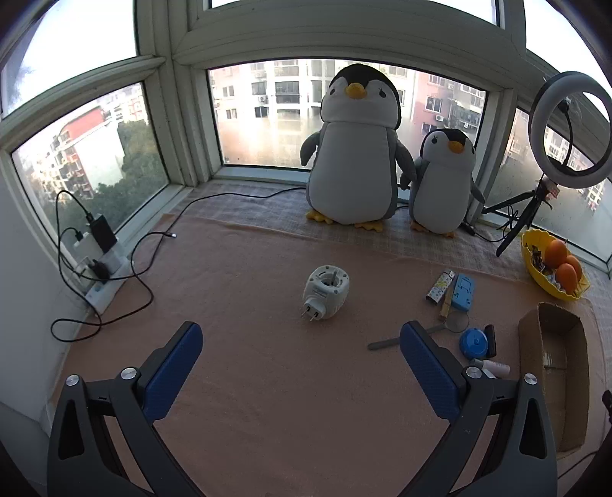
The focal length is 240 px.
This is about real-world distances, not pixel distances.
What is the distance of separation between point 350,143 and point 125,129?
1.607 ft

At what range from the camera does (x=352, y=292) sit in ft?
1.123

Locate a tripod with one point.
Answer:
(570, 130)

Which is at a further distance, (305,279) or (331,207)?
(331,207)

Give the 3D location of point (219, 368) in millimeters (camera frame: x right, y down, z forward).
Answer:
(-105, 146, 265)

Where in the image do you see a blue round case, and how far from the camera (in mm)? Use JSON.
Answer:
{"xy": [473, 343], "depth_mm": 251}

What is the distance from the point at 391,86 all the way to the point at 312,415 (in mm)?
494

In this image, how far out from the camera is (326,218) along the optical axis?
17.83 inches

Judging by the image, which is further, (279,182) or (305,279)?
(279,182)

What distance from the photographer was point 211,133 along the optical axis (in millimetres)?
526

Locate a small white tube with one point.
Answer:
(493, 368)

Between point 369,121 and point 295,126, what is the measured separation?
0.225m

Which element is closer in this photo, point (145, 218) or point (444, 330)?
point (444, 330)

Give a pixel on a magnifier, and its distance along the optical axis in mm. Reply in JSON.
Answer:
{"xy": [455, 322], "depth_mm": 292}

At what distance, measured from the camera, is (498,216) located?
0.448 meters

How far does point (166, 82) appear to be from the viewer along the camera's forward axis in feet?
1.225

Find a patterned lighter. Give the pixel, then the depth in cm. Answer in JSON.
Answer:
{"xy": [440, 287], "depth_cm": 32.7}

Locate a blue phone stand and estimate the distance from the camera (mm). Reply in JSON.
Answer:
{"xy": [463, 293], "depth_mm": 319}

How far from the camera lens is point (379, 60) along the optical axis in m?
0.314

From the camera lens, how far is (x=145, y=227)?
46.7 centimetres

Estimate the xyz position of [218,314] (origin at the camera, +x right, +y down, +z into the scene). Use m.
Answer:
(-0.120, 0.086, 0.321)

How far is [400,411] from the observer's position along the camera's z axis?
0.713 feet

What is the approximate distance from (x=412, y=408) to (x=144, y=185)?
27.22 inches
